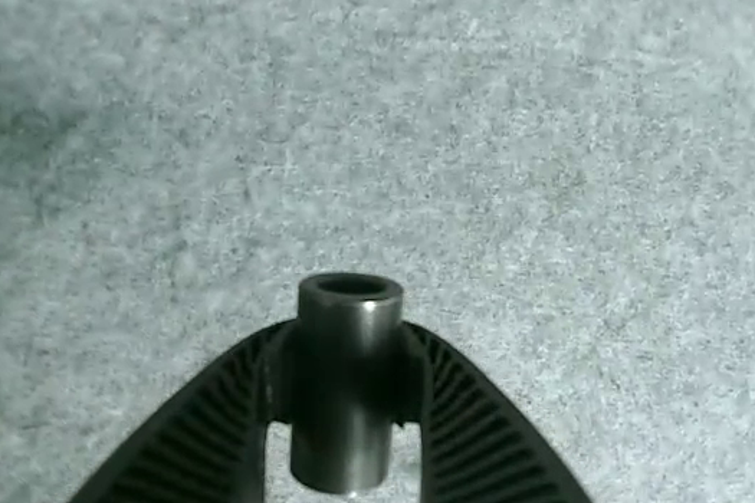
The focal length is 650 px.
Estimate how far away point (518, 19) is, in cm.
26.8
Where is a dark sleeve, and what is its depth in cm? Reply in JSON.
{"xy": [344, 382], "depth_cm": 11.8}
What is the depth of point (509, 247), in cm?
26.7
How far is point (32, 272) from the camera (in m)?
0.219
